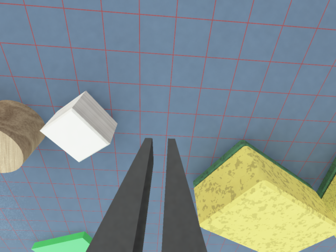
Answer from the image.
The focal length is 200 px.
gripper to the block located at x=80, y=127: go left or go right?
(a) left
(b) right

(a) left

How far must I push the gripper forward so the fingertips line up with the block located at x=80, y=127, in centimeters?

1.2 cm.

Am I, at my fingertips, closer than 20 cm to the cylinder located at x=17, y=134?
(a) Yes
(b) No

(a) Yes

